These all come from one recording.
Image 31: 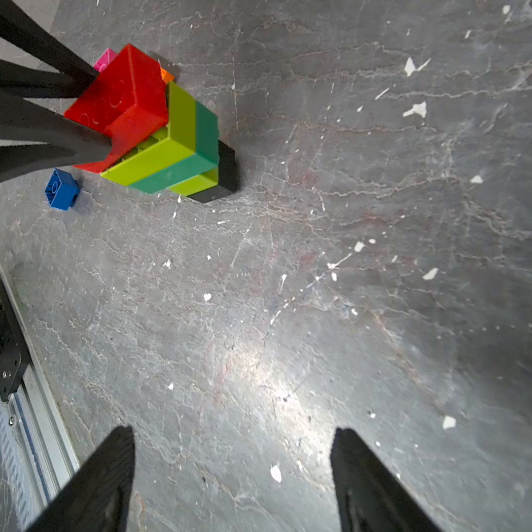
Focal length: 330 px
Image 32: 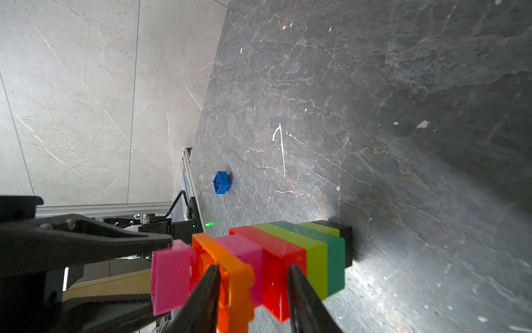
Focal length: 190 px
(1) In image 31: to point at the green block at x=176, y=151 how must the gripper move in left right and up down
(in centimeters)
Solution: 3.5 centimeters to the left, then 5.3 centimeters up
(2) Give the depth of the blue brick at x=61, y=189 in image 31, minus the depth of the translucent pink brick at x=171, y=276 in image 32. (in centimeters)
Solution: 25.7 centimeters
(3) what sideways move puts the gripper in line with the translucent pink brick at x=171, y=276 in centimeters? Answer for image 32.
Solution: 5.6 centimeters to the left
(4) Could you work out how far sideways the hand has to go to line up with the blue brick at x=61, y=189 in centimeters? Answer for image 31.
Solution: 20.4 centimeters to the left
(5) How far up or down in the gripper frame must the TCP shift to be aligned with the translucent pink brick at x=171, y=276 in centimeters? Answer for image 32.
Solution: 2.4 centimeters down
